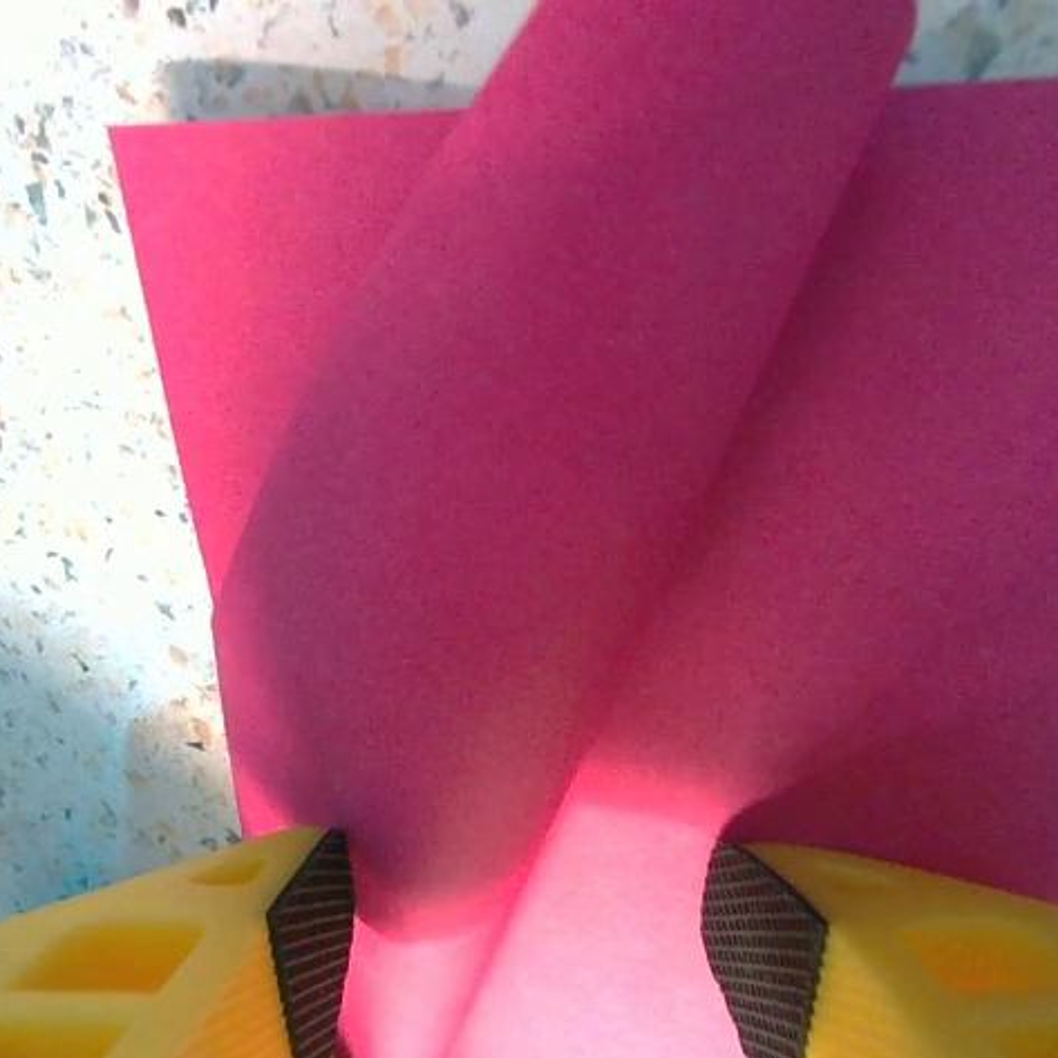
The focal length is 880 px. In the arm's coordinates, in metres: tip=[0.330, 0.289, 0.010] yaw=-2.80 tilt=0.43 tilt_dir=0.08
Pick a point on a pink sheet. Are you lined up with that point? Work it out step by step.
Pink sheet: pixel (669, 470)
Where the gripper would land: (552, 858)
Gap right in the image ≈ 0.013 m
Gap up in the image ≈ 0.045 m
Image right, in the arm's axes = (cos(yaw), sin(yaw)) = (cos(-2.80), sin(-2.80)) = (-0.942, -0.335)
Image up, in the arm's axes = (-sin(yaw), cos(yaw)) = (0.335, -0.942)
Move = gap right * image right + gap up * image up = 0.013 * (-0.942, -0.335) + 0.045 * (0.335, -0.942) = (0.003, -0.047) m
Target = tip + move = (0.330, 0.289) + (0.003, -0.047) = (0.333, 0.242) m
Distance to move = sqrt(0.003^2 + (-0.047)^2) = 0.047 m
Lined up (within 0.02 m)? 0.047 >= 0.02, so no
